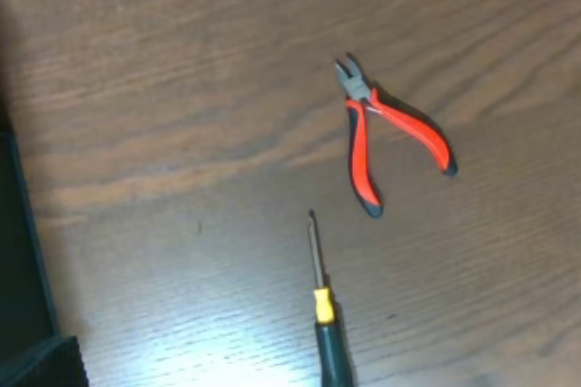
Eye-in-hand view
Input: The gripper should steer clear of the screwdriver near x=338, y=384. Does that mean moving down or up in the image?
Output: Up
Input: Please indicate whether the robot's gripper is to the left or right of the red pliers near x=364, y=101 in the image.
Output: Left
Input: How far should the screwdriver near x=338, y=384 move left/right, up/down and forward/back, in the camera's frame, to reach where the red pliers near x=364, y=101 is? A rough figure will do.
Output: 0.02 metres to the right, 0.19 metres up, 0.00 metres back
